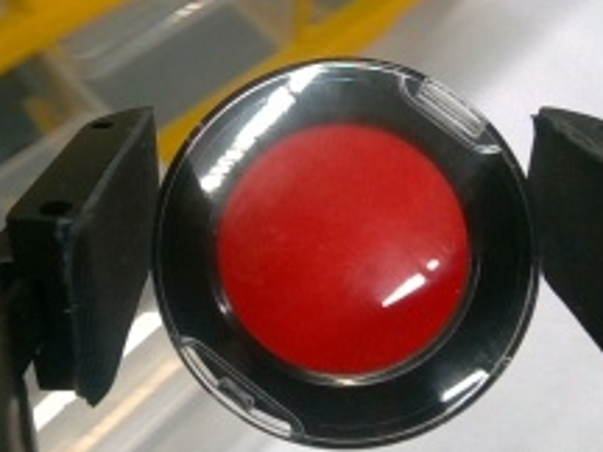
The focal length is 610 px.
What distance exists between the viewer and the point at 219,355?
8.7cm

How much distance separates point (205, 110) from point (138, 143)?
0.206m

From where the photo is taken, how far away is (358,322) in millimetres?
88

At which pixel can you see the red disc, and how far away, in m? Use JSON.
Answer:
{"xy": [344, 252], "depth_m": 0.089}

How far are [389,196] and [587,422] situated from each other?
21.1cm

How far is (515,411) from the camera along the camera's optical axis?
0.830 feet

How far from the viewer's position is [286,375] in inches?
3.46

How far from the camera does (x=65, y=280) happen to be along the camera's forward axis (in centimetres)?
7.5

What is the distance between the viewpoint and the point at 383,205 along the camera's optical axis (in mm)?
90

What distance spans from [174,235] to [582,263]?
6.3 cm

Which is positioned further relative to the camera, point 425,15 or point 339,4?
point 425,15

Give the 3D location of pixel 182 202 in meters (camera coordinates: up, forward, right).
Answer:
(0.004, 0.090, -0.018)

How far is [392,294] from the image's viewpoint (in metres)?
0.089

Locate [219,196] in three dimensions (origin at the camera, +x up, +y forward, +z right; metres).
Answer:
(0.004, 0.090, -0.012)

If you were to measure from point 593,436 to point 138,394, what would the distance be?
187mm

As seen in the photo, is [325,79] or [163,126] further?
[163,126]

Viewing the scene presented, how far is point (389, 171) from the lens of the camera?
0.090 m

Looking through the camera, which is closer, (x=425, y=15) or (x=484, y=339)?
(x=484, y=339)
